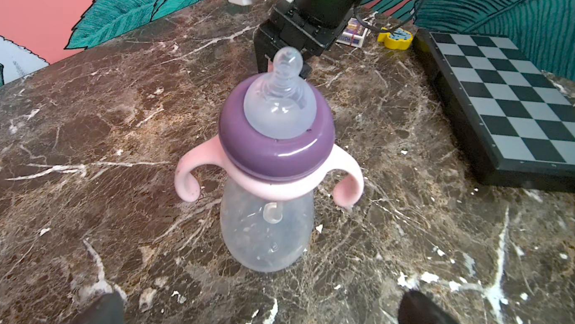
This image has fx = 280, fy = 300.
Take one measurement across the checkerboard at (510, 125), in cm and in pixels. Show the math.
Actual size ~ 29.0 cm
Opposite edges: (421, 30), (571, 191)
Size in the image = sqrt((571 - 421)**2 + (191 - 30)**2) = 220 px
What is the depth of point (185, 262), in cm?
25.1
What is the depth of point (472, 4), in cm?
54.3
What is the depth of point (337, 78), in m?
0.432
